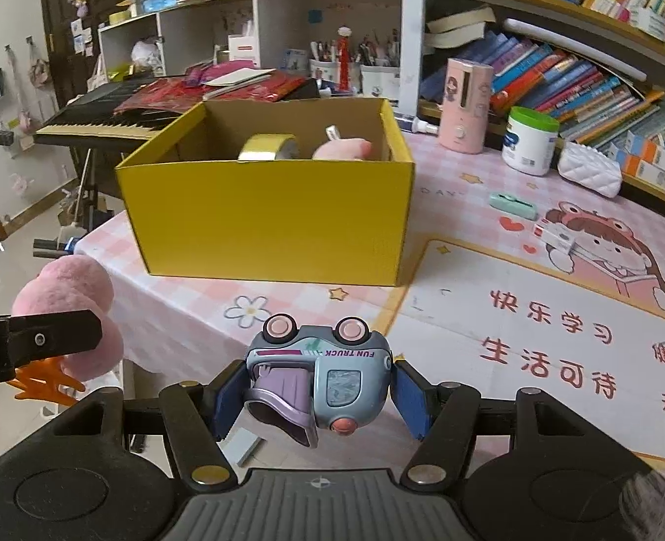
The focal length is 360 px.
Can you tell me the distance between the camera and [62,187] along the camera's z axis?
209.5cm

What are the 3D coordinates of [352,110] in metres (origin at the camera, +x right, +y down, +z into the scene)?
(0.026, -0.199, 0.430)

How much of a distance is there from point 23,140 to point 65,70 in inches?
20.65

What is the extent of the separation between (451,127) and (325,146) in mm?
313

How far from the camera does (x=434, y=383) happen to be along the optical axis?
255 mm

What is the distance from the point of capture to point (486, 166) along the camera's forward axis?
22.59 inches

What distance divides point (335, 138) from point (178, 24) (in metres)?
0.979

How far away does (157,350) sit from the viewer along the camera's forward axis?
1.319ft

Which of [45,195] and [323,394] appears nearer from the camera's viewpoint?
[323,394]

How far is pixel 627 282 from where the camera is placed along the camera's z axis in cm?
34.8

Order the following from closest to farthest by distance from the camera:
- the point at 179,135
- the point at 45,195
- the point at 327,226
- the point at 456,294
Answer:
the point at 327,226
the point at 456,294
the point at 179,135
the point at 45,195

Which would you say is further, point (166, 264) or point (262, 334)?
point (166, 264)

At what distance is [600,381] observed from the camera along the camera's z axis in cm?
24.6

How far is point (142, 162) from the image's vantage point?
0.299m

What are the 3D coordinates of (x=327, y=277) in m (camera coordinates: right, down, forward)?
(-0.005, 0.007, 0.330)

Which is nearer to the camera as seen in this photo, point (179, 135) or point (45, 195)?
point (179, 135)

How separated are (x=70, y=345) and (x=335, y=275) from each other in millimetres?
233

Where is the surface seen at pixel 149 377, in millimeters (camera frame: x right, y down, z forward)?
(-610, 353, 1083)

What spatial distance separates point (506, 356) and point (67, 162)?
111.59 inches

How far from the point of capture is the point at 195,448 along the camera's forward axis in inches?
2.43

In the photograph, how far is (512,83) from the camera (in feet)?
2.060

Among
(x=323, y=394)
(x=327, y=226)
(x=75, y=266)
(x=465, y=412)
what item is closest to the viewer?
(x=465, y=412)

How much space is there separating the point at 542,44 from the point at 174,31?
107.0cm
